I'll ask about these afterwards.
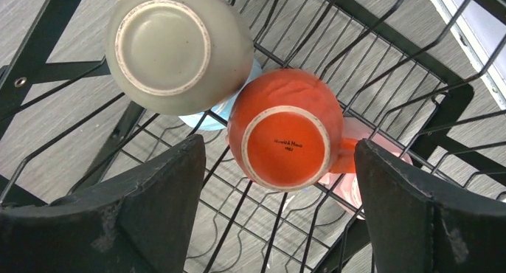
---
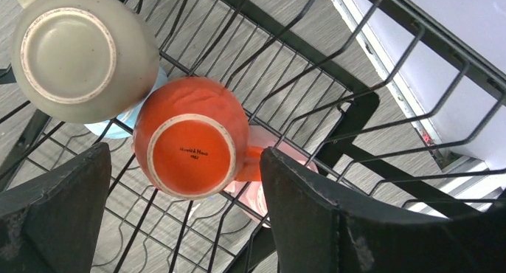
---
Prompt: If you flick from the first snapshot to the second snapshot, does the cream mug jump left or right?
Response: Left

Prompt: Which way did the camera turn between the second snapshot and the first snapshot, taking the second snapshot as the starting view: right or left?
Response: Left

